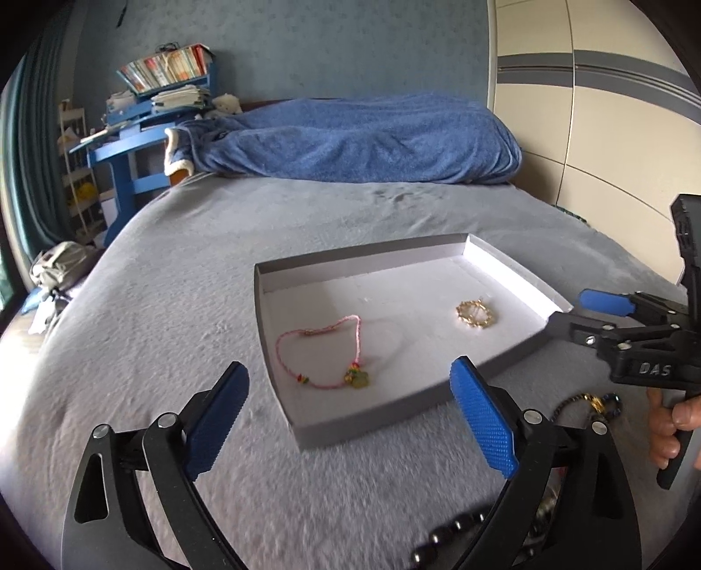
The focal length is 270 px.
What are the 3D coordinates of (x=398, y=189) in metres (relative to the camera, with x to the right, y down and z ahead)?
(0.140, -0.292, 0.742)

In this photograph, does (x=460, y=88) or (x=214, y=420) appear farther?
(x=460, y=88)

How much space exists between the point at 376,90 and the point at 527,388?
182.2 centimetres

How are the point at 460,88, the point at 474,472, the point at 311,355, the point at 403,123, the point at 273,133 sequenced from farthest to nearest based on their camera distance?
the point at 460,88 → the point at 403,123 → the point at 273,133 → the point at 311,355 → the point at 474,472

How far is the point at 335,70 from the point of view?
1270 millimetres

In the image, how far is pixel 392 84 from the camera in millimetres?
1376

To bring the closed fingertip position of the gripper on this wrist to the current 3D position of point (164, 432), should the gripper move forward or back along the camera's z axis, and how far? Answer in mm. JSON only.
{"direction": "back", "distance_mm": 73}

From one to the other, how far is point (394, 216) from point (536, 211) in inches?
20.38

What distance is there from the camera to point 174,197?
53.6 cm

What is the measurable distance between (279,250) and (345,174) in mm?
591

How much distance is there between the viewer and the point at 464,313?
255mm

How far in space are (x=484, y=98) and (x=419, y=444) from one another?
2280mm

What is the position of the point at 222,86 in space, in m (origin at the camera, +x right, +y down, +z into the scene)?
(-0.786, -1.250, 1.166)

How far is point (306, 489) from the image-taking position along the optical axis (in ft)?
0.408

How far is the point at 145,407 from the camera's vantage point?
0.152 meters

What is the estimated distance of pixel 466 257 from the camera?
363 mm

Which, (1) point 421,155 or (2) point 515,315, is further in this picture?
(1) point 421,155

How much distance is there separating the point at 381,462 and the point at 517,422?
0.347ft

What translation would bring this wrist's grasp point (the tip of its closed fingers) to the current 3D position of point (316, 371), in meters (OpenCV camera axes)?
(-0.026, 0.027, 0.069)

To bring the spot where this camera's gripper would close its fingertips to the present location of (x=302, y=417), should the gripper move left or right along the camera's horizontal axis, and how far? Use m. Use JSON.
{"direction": "left", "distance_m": 0.032}

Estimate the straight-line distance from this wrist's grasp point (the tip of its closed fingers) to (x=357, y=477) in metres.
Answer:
0.077

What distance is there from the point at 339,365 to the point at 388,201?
470mm

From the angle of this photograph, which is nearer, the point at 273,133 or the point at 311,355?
the point at 311,355

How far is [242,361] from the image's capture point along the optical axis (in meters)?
0.206

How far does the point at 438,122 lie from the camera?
34.75 inches

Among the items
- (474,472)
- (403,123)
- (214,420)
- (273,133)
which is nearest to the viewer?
(214,420)

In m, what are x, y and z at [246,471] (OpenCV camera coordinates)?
(-0.064, 0.112, 0.130)
